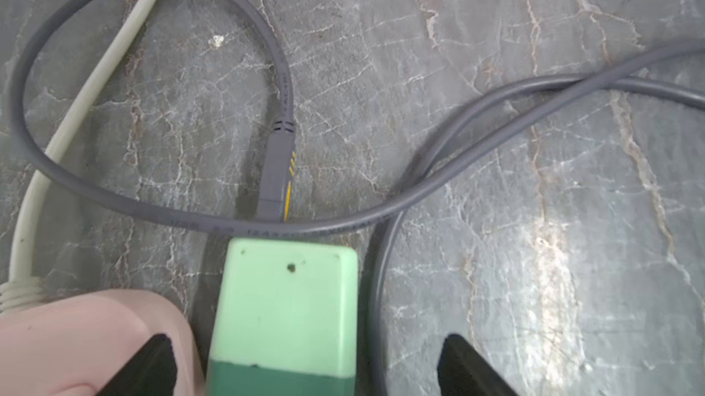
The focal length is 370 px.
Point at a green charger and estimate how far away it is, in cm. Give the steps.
Location: (284, 310)
Edge pixels: (213, 329), (356, 341)
Span in pixels = √((356 − 213)² + (341 − 329)²) = 144 px
Real span ≈ 4.0 cm
Depth = focal length × real span / span in pixels = 370 × 4.0 / 144 = 10.3 cm
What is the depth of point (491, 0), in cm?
15.5
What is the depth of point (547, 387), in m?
0.12
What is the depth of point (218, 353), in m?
0.10
